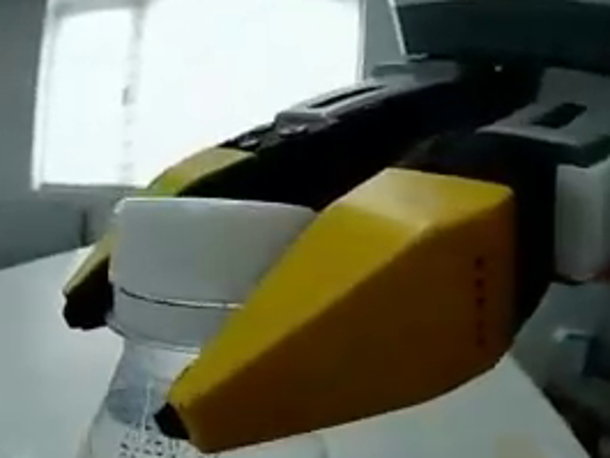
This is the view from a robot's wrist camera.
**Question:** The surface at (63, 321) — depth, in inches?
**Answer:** About 27.3 in from the camera.

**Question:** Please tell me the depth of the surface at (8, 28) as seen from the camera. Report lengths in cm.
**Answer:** The camera is 257.3 cm from the surface at (8, 28).

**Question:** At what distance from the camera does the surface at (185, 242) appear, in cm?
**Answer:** About 6.1 cm from the camera.

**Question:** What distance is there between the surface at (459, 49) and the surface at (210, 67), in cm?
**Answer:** Best guess: 256.2 cm.

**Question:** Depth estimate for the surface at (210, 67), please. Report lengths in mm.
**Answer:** 2499 mm.

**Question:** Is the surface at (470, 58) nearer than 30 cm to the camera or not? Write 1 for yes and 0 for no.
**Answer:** 1

